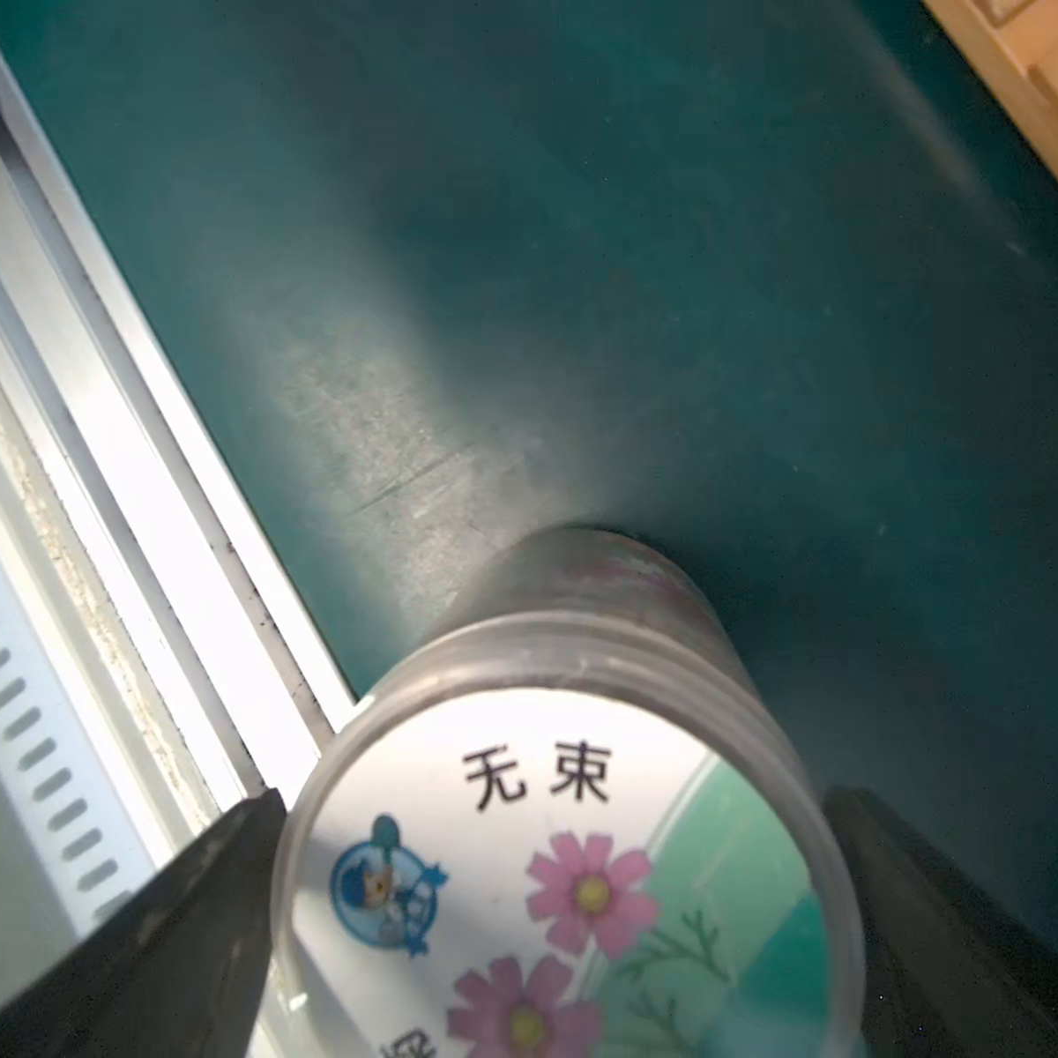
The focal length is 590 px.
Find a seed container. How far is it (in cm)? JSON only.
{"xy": [606, 641], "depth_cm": 8.8}
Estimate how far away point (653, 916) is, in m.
0.080
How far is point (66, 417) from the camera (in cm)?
20.1
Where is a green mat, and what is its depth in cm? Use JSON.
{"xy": [390, 438], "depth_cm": 18.0}
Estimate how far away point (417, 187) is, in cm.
17.6
